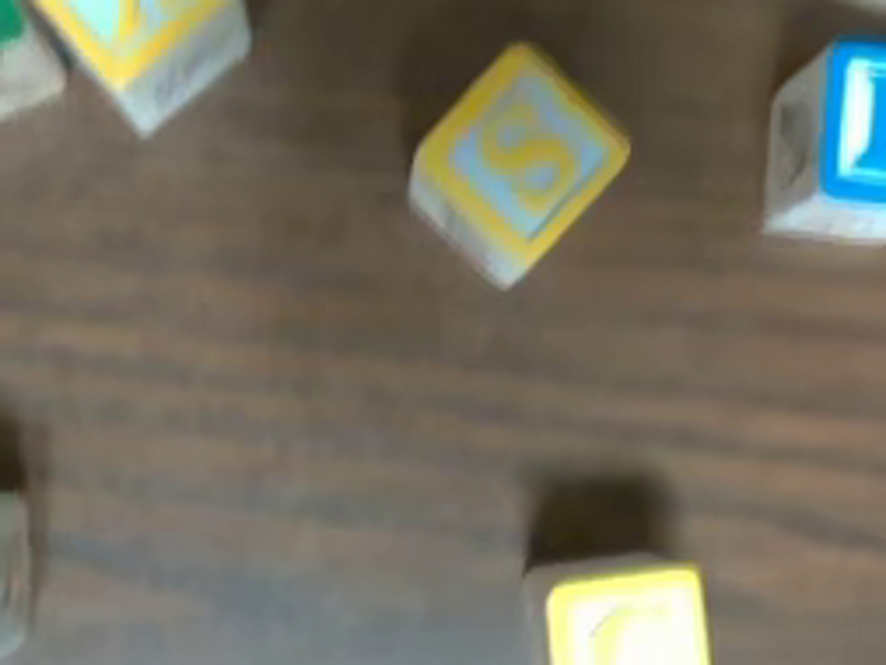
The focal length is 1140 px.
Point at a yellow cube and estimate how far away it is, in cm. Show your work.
Location: (520, 159)
Edge pixels: (455, 110), (572, 220)
Span in pixels = √((572 - 455)² + (220 - 110)²) = 161 px
True span ≈ 2.9 cm
Distance = focal length × true span / span in pixels = 1140 × 2.9 / 161 = 20.5 cm
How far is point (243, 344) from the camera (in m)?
0.24
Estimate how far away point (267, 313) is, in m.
0.24
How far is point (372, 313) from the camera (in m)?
0.24
